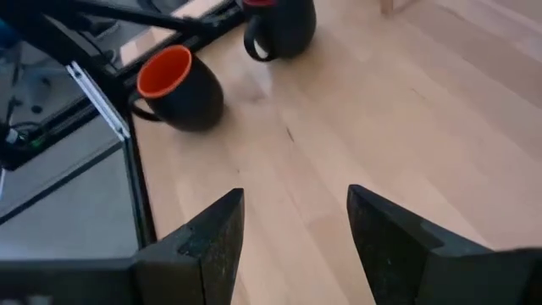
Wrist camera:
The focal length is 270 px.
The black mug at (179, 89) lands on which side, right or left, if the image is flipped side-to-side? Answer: right
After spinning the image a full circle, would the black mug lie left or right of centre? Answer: left
